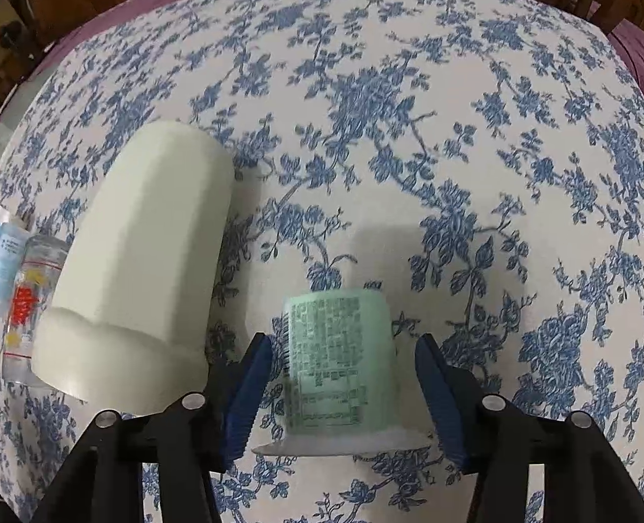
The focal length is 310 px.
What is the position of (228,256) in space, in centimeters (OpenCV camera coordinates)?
(-5.5, -0.3, 17.9)

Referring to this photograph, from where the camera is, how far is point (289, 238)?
0.578 feet

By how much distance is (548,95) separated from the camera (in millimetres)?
184

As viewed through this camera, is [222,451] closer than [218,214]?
Yes

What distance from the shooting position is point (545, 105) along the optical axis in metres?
0.181

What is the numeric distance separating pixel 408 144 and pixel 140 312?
17.4cm

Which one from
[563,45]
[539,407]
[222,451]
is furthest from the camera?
[563,45]

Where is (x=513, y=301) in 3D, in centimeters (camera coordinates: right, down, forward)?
(10.3, 2.2, 14.6)

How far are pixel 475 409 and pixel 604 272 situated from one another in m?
0.158

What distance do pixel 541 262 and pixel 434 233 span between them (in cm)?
6.9

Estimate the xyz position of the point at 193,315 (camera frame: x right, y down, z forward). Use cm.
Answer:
(-5.6, 2.3, 12.7)

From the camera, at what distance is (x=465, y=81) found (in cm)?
19.7

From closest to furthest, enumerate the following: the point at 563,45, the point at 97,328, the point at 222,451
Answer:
the point at 222,451
the point at 97,328
the point at 563,45

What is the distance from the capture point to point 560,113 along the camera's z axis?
177 millimetres

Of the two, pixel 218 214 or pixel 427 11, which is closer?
pixel 218 214

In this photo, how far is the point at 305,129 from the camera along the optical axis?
0.653ft

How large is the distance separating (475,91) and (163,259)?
233 mm

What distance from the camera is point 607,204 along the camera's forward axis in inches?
5.92

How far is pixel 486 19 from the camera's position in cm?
22.4

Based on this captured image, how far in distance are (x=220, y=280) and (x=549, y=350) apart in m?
0.192

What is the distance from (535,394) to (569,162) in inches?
6.35

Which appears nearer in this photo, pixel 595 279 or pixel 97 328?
pixel 97 328

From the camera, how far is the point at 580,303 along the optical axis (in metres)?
0.138
